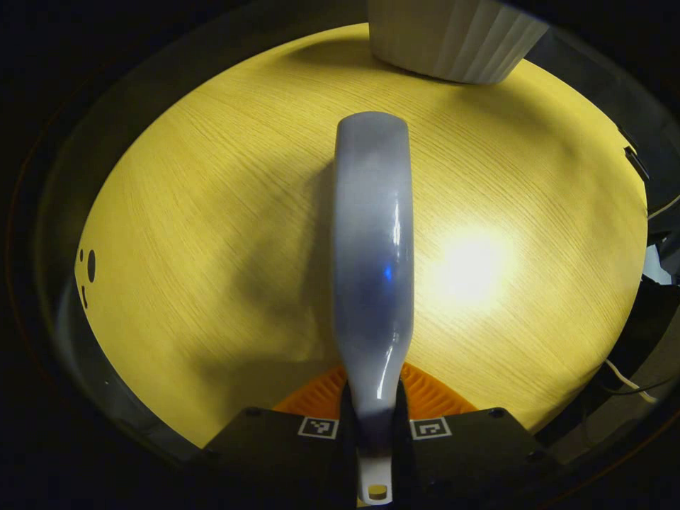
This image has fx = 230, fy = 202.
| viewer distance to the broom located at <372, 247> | 0.089 m |
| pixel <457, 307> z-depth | 0.144 m |
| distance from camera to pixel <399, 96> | 0.153 m |
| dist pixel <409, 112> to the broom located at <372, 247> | 0.155 m |
